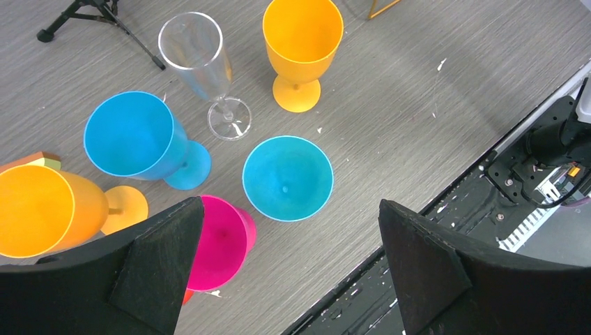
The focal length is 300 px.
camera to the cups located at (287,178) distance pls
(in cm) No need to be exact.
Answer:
38
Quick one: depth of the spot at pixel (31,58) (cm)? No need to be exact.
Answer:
46
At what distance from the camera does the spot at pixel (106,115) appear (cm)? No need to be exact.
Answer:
30
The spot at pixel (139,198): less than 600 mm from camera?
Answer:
Yes.
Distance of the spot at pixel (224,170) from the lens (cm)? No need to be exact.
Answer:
44
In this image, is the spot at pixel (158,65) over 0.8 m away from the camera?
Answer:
No.
